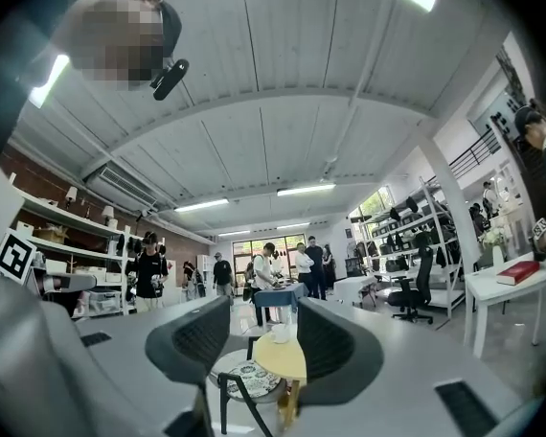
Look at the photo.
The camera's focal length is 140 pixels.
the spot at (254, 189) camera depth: 313 cm
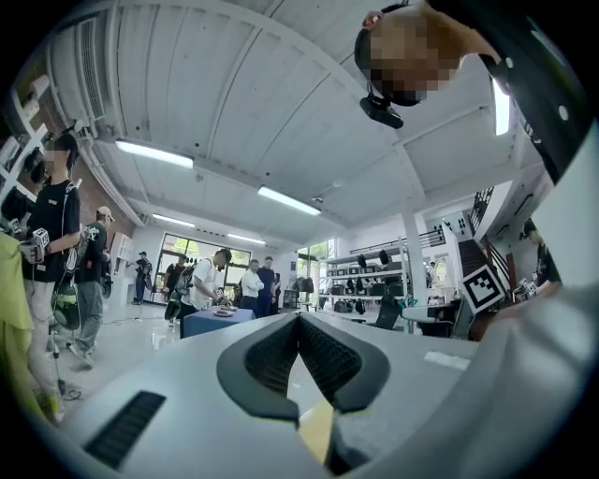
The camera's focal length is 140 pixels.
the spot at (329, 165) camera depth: 196 cm
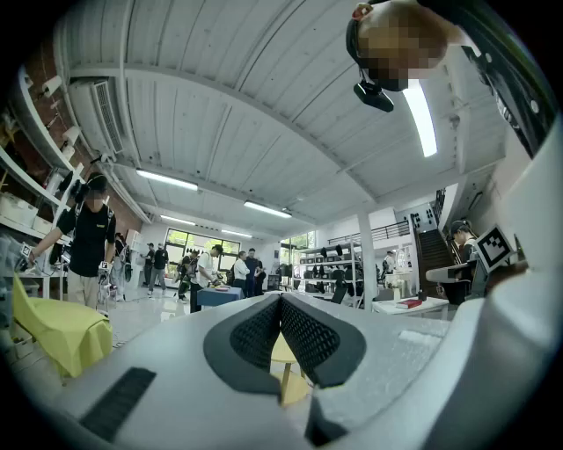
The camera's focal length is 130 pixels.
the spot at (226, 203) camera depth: 354 cm
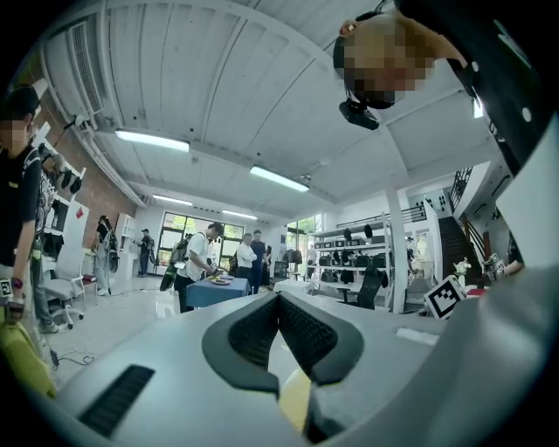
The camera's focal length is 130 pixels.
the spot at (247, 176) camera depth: 286 cm
